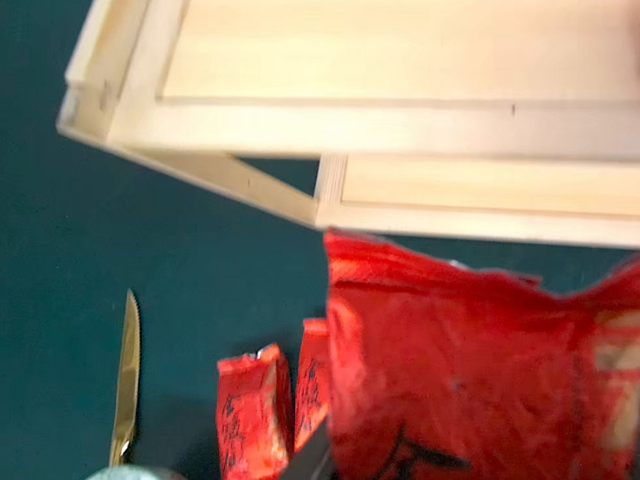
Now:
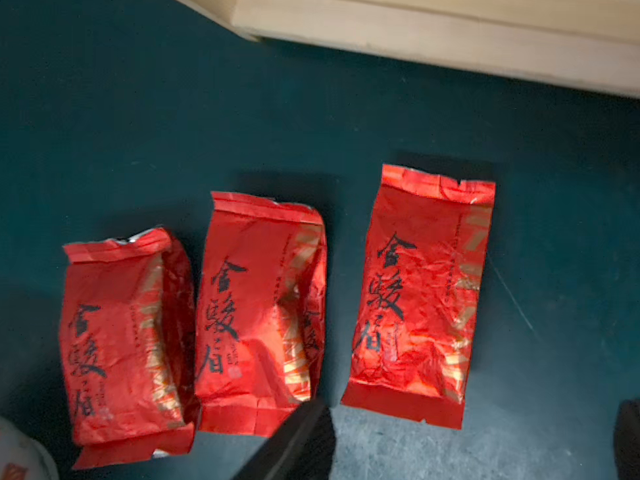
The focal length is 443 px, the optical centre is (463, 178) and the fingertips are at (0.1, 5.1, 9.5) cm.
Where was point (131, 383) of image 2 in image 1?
[259, 442]
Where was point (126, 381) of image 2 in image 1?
[256, 441]
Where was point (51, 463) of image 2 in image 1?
out of view
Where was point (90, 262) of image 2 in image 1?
[231, 371]
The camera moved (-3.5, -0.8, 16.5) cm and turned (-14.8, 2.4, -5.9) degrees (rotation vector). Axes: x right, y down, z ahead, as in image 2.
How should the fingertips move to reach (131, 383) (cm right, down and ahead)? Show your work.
Match in image 1: (259, 442)
Lens distortion: small
Without the rotation = (259, 442) rotated by (14.8, -2.4, 5.9) degrees = (240, 288)
Parallax in x = 240 - 131 = 109 px
Pixels from centre = 240 - 463 = -223 px
Depth = (focal length * move right - pixels from centre * move ahead) / parallax = (443 * (-3.5) - (-223) * 16.5) / 109 = (-1550.5 - (-3679.5)) / 109 = 2129 / 109 = 19.5 cm
Right of the camera ~ -14.7 cm
Down from the camera ~ 8.5 cm
From the fingertips = (right, down, depth) - fingertips = (-14.7, 8.5, 19.5) - (0.1, 5.1, 9.5) = (-14.8, 3.4, 10.0) cm
Between the fingers? no
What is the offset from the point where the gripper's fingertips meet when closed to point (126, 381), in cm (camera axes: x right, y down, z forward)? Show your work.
Match in image 1: (256, 441)
Lens distortion: small
Without the rotation = (256, 441) rotated by (14.8, -2.4, 5.9) degrees = (237, 287)
Parallax in x = 237 - 126 = 111 px
Pixels from centre = 237 - 463 = -226 px
Depth = (focal length * move right - pixels from centre * move ahead) / parallax = (443 * (-3.5) - (-226) * 16.5) / 111 = (-1550.5 - (-3729)) / 111 = 2178.5 / 111 = 19.6 cm
Right of the camera ~ -15.0 cm
Down from the camera ~ 8.4 cm
From the fingertips = (right, down, depth) - fingertips = (-15.0, 8.4, 19.6) - (0.1, 5.1, 9.5) = (-15.1, 3.3, 10.1) cm
Between the fingers? no
